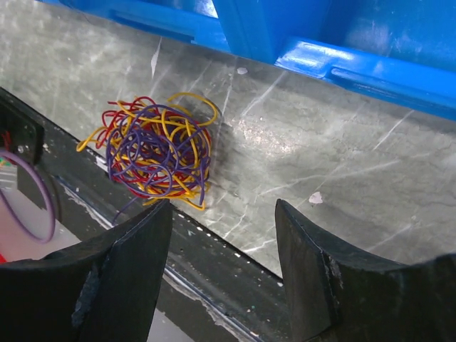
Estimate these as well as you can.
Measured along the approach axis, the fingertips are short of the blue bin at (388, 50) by seven centimetres.
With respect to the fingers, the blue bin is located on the right.
